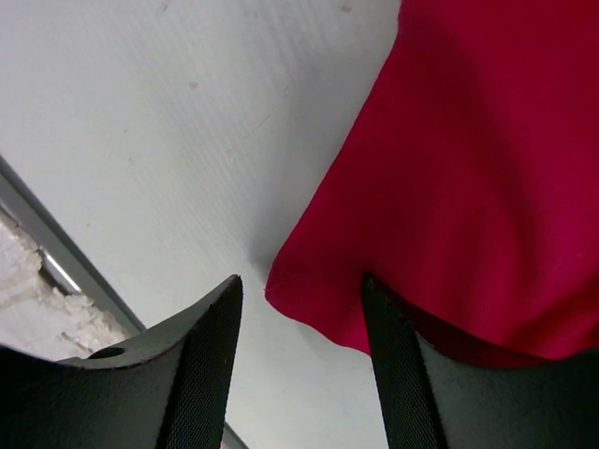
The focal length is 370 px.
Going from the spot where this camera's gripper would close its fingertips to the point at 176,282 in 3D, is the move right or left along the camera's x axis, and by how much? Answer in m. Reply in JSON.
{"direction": "left", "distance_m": 0.062}

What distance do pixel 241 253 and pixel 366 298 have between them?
0.056 m

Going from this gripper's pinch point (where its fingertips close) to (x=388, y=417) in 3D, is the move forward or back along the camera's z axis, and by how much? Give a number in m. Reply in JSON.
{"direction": "back", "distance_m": 0.038}

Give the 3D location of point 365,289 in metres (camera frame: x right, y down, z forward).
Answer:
(0.023, 0.023, 0.144)

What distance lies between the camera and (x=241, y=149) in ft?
0.429

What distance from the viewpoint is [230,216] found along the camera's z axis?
14.8cm

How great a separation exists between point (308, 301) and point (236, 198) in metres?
0.054

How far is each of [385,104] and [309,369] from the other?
134 millimetres

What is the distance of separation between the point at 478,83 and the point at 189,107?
0.302 feet

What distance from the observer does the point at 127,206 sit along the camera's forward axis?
160 millimetres

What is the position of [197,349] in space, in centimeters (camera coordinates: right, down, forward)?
(-2.6, 2.9, 8.9)

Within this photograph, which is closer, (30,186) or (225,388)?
(225,388)

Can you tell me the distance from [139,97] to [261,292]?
0.302ft

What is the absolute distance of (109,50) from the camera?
0.406 ft

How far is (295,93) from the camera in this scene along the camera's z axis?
0.379ft

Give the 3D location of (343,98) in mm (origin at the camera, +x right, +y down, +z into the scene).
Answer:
(11, -41, 113)

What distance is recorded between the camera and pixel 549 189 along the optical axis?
0.110 metres

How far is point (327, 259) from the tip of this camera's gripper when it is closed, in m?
0.012

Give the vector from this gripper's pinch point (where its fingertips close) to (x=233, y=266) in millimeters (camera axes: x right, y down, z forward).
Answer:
(-31, -2, 13)

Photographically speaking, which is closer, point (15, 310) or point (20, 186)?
point (20, 186)

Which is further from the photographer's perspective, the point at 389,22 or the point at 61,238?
the point at 61,238

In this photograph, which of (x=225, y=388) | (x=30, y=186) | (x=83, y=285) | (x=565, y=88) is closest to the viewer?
(x=565, y=88)

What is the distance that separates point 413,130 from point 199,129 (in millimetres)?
73

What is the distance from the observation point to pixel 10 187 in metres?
0.172

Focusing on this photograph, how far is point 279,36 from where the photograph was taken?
0.108 m

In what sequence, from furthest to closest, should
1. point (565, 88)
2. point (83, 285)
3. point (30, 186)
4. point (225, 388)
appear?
point (83, 285), point (30, 186), point (225, 388), point (565, 88)

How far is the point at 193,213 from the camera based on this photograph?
15.2 centimetres
